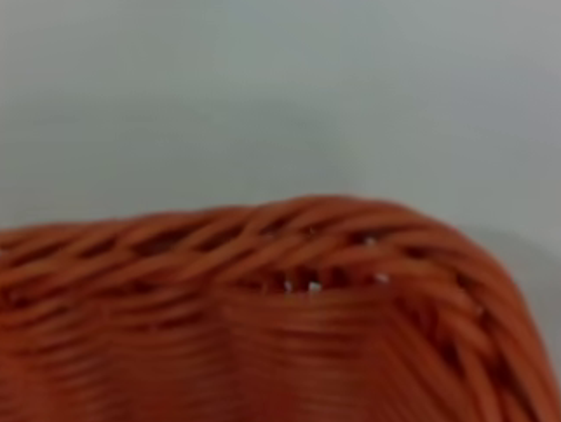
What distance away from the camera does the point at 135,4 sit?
313mm

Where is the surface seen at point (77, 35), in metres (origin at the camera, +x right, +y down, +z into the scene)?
(-0.060, -0.051, 0.312)

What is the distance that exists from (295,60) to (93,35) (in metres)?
0.061

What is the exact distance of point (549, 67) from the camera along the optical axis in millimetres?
285

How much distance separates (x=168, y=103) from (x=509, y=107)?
0.093 metres

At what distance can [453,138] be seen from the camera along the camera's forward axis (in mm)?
282

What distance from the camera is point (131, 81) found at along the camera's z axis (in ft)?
0.994

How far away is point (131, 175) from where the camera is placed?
0.292m

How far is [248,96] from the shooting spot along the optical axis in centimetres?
29.5

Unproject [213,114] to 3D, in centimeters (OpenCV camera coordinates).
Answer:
(-1.9, -2.7, 29.5)

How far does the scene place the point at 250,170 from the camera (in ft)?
0.942

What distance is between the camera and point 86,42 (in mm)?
310

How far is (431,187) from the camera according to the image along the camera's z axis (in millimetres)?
278

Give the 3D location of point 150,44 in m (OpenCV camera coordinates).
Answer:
(-0.038, -0.048, 0.307)
